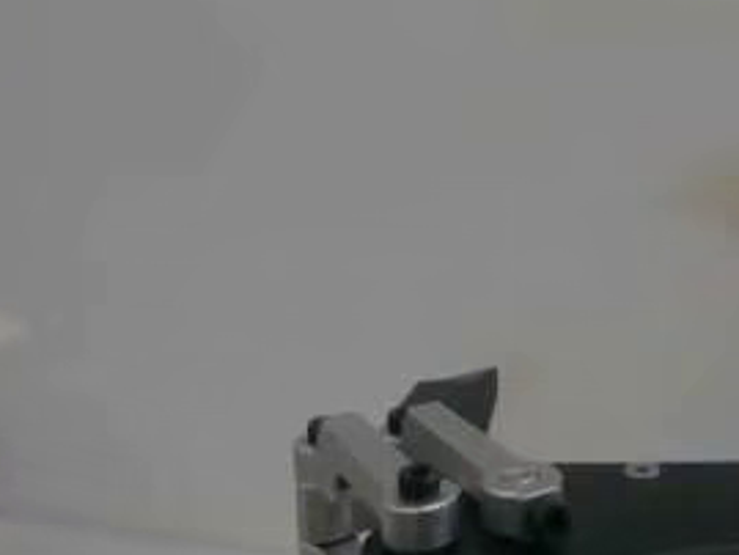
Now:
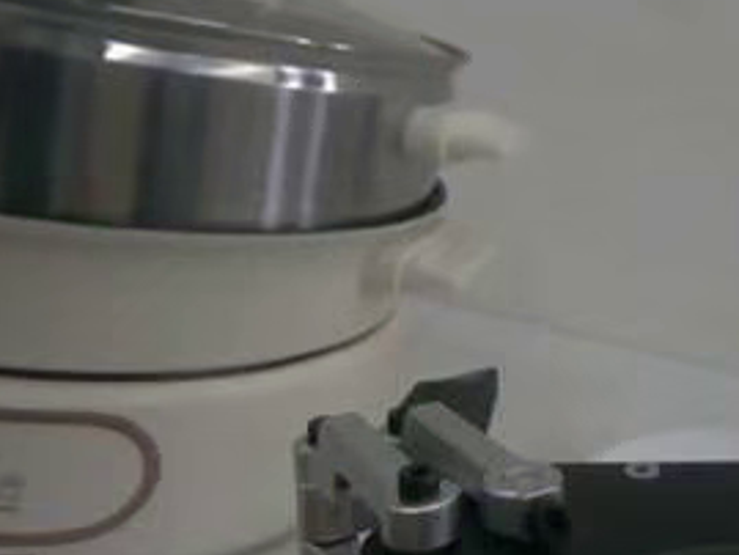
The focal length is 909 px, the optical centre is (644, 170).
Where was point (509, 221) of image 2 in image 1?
[140, 418]
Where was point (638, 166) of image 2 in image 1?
[289, 345]
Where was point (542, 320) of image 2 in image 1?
[181, 531]
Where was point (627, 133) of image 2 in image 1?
[275, 310]
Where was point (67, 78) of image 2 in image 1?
out of view
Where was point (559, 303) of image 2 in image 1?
[201, 509]
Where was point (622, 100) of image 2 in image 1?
[268, 274]
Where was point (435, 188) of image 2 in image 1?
out of view
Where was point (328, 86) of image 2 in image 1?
out of view
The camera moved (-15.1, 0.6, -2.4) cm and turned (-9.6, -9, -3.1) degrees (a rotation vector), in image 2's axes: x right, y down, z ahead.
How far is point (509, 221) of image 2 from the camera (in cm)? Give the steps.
Match in image 1: (140, 418)
Lens distortion: small
With the camera's turn undone = (140, 418) rotated by (9.6, 9, 3.1) degrees = (316, 228)
Parallax in x = 316 − 509 = -193 px
Pixels from centre = 316 − 644 = -328 px
Depth = (focal length × move right − pixels from centre × move ahead) / parallax = (909 × (-15.1) − (-328) × (-2.4)) / (-193) = (-13725.9 − 787.2) / (-193) = -14513.1 / (-193) = 75.2 cm
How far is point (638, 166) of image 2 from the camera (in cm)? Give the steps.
Match in image 1: (289, 345)
Lens distortion: small
With the camera's turn undone = (289, 345) rotated by (9.6, 9, 3.1) degrees = (445, 171)
Parallax in x = 445 − 638 = -193 px
Pixels from centre = 445 − 644 = -199 px
Depth = (focal length × move right − pixels from centre × move ahead) / parallax = (909 × (-15.1) − (-199) × (-2.4)) / (-193) = (-13725.9 − 477.6) / (-193) = -14203.5 / (-193) = 73.6 cm
